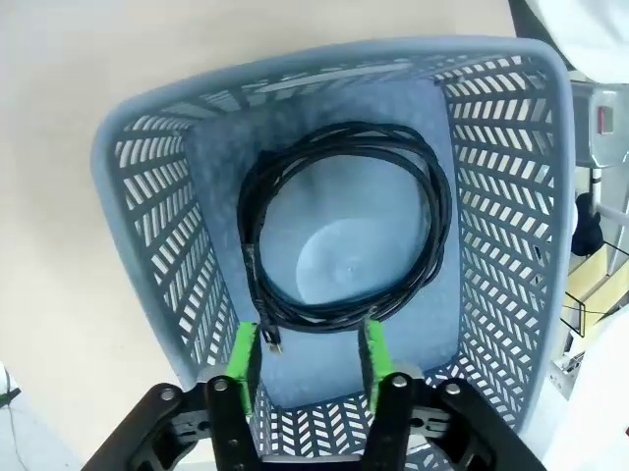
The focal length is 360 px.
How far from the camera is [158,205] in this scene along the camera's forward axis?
0.550 ft

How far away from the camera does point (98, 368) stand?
0.960ft

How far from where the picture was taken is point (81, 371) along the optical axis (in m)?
0.291

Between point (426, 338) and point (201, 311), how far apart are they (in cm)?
22.3

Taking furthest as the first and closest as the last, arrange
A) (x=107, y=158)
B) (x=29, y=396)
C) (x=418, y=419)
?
(x=29, y=396) > (x=107, y=158) > (x=418, y=419)

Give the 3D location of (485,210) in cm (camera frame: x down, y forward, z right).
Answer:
(-2.3, 24.1, 12.6)

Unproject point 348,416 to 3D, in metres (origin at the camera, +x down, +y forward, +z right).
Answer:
(0.168, 0.313, 0.034)

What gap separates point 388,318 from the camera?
0.312 m

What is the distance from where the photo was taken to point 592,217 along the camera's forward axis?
1273mm

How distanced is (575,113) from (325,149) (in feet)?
3.419

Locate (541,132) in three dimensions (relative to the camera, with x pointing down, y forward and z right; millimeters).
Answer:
(-60, 161, 125)

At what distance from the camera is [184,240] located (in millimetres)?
198

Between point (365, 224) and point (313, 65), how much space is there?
16.8cm

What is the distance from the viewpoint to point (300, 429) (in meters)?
0.307

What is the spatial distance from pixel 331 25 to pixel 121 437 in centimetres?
26.2

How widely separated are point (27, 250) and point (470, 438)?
340mm

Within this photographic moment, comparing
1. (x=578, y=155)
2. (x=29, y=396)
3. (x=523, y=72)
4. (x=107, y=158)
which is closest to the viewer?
(x=107, y=158)

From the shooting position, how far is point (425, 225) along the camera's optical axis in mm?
284

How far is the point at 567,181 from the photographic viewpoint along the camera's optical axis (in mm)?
154

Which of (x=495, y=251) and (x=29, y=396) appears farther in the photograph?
(x=29, y=396)

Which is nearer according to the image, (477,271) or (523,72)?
(523,72)

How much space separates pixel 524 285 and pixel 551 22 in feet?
0.793

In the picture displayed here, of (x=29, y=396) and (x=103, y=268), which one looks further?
(x=29, y=396)
